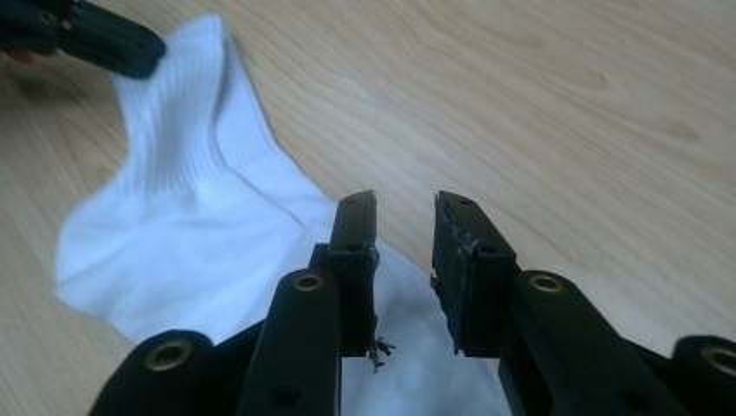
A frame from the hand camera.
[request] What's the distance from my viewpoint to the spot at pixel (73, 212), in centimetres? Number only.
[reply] 18.8
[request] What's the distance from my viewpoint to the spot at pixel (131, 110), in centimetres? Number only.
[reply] 20.4
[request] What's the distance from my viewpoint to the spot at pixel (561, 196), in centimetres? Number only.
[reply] 17.9
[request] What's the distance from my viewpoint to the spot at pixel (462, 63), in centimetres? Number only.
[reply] 21.3
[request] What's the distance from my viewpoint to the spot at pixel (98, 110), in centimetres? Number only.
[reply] 21.3
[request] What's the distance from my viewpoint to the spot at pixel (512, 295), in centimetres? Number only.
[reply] 7.1
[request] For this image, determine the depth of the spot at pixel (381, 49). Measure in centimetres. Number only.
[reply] 22.0
